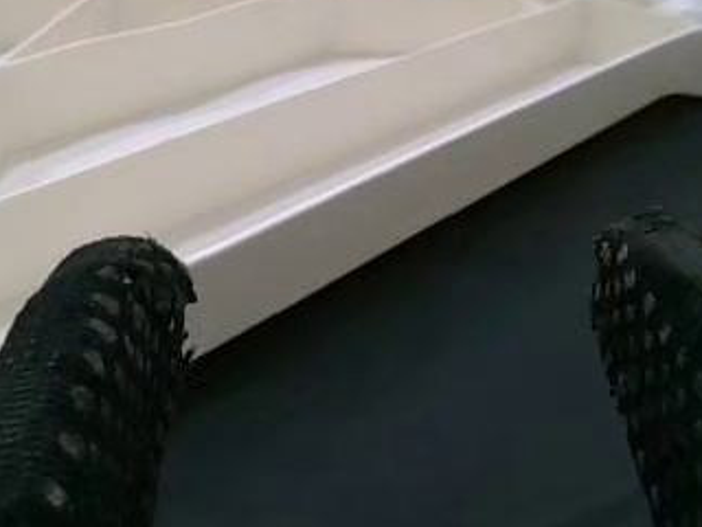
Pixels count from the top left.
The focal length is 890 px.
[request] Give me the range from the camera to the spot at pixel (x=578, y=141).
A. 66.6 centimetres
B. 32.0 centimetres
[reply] B
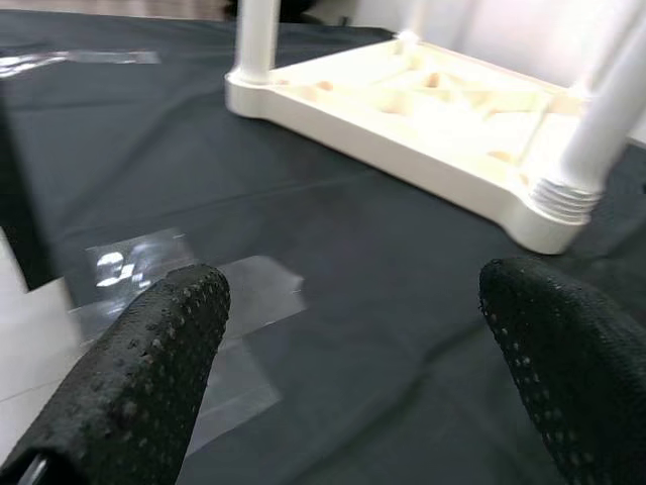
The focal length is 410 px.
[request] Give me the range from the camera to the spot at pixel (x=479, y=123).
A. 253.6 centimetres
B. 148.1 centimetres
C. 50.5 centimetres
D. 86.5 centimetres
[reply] C
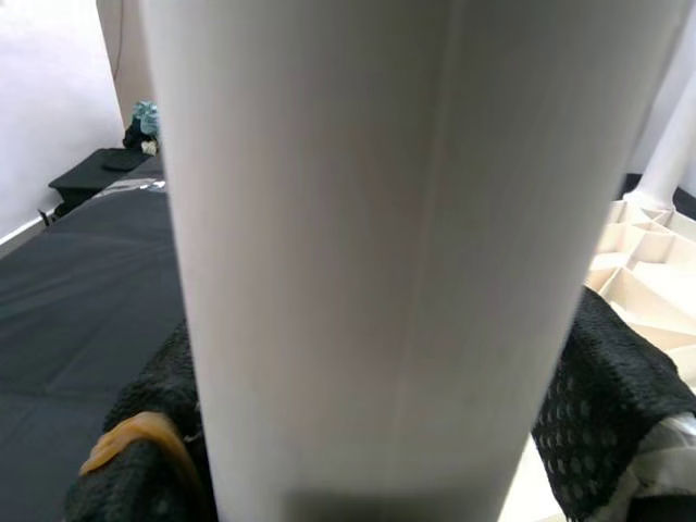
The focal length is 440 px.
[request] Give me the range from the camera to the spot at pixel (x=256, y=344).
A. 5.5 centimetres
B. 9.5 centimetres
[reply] A
